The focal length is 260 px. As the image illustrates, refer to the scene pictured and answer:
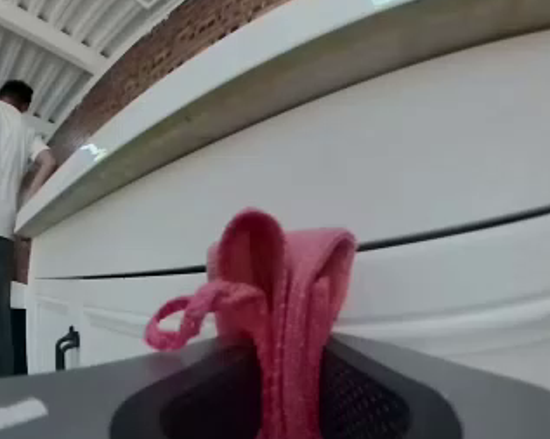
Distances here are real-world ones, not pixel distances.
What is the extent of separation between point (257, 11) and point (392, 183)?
122.6cm

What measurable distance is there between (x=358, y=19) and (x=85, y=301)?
0.357 meters

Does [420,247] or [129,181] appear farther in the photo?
[129,181]

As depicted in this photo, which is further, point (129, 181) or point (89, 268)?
point (89, 268)

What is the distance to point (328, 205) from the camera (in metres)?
0.130

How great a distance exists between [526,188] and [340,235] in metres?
0.082

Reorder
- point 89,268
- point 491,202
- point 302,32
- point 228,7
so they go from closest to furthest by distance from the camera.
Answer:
point 491,202
point 302,32
point 89,268
point 228,7

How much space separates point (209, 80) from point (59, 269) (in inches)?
14.88

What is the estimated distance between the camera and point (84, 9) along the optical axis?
158.6 centimetres

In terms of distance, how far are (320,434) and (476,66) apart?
18.6 centimetres

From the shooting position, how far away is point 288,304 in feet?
0.310

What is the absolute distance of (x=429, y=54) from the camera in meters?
0.109

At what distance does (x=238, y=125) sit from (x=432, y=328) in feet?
0.525

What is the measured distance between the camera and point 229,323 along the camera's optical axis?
0.324 ft

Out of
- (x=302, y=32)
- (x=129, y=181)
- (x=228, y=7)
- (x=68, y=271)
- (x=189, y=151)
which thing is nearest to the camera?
(x=302, y=32)

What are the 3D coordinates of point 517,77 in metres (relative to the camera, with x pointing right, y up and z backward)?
(0.116, 0.067, -0.085)

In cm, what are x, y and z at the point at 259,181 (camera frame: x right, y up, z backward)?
(-1.0, 2.3, -15.7)

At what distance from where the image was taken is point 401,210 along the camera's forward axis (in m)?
0.109

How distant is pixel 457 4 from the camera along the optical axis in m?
0.080

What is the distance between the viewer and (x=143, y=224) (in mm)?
219

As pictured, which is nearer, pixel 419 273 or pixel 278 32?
pixel 419 273

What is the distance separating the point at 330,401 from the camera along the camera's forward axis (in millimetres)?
87

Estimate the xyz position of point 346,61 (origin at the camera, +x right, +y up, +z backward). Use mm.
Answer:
(37, 83, -120)
